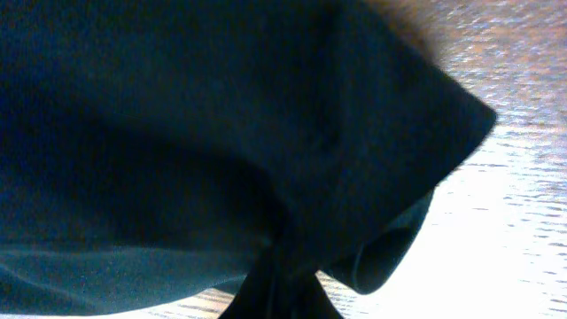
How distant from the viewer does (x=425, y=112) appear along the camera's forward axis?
0.070 meters

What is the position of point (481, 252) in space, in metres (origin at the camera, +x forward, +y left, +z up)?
(0.084, -0.059, -0.028)

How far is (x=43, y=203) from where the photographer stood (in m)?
0.099

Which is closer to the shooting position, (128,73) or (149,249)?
(128,73)

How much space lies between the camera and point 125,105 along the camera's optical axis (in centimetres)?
8.3

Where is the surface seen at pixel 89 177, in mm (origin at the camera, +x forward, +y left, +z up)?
(96, 64, -6)

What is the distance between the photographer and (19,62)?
0.084m

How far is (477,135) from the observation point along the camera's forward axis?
0.071 meters

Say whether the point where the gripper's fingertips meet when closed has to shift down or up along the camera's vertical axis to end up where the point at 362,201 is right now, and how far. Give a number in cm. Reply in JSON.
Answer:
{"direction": "up", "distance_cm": 2.3}

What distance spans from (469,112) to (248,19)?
57 mm

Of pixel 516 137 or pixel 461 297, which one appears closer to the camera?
pixel 516 137

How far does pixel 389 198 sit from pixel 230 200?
0.047 metres

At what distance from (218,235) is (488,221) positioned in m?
0.080

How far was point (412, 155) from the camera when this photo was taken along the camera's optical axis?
74 millimetres

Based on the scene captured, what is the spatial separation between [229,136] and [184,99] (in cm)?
1.6

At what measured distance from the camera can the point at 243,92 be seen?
76 millimetres

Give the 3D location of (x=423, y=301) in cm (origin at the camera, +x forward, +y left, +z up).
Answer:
(9.6, -4.8, -4.8)

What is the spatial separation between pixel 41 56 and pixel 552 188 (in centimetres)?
14.3

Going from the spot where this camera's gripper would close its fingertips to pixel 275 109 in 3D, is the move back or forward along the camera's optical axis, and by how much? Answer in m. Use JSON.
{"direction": "back", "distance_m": 0.018}

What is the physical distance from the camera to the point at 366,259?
92 mm

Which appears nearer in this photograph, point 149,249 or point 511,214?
point 511,214

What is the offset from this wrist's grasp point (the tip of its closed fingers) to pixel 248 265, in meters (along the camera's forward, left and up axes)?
(0.004, 0.011, -0.002)

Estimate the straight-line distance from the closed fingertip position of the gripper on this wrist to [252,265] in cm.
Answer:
1.1

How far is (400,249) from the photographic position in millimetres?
88

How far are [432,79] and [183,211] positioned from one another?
8.1 centimetres
